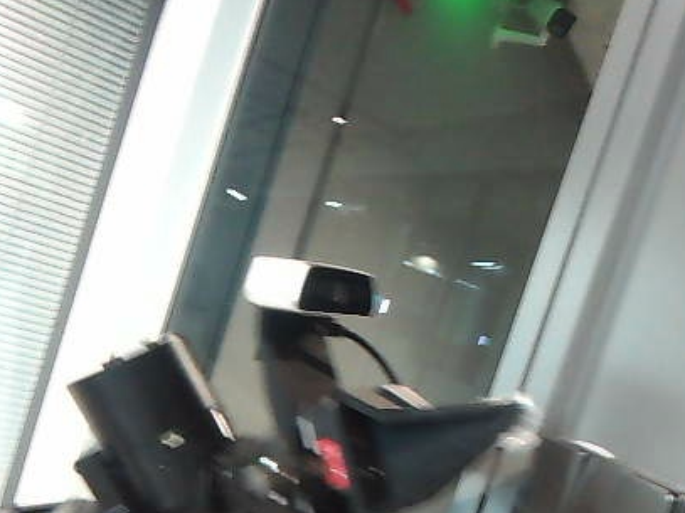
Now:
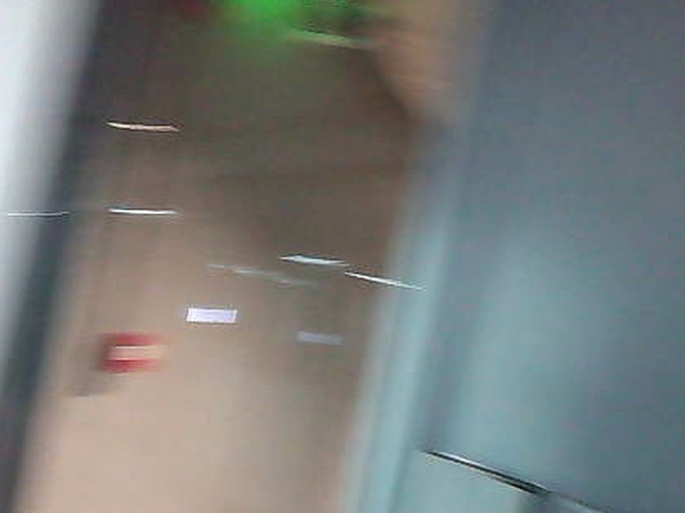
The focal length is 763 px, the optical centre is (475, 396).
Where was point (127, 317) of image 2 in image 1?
hidden
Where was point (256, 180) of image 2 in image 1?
[438, 178]
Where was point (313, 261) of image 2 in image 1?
[483, 263]
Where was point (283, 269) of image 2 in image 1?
[453, 268]
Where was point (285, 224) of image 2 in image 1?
[460, 224]
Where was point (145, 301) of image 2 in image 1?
hidden
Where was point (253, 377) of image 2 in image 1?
[410, 370]
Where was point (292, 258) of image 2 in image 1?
[462, 257]
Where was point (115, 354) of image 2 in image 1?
hidden
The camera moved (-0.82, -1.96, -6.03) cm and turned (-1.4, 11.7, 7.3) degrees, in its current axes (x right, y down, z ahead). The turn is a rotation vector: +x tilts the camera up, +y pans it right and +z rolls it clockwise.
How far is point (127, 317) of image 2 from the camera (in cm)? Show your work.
Match in image 1: hidden, so can't triangulate
Depth by eye ≈ 158.1 cm
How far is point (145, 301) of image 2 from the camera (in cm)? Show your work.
Match in image 1: hidden, so can't triangulate
Depth by eye ≈ 163.1 cm
